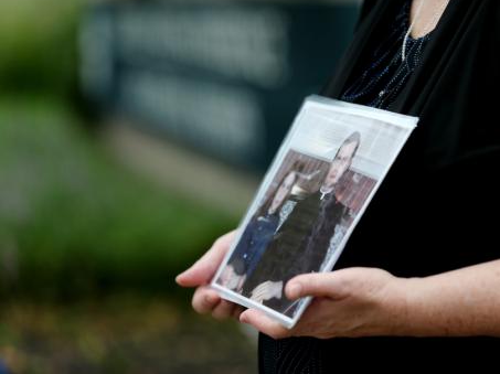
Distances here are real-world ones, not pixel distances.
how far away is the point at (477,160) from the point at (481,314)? About 10.2 cm.
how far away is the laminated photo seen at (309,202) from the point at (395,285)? About 8.7 cm.
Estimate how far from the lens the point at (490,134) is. About 96.2 cm.
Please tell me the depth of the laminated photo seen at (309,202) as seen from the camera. About 99.1 cm.
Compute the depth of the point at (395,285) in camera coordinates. About 95.3 cm.
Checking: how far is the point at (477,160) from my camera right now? About 96.1 cm.
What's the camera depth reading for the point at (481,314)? About 95.3 cm.
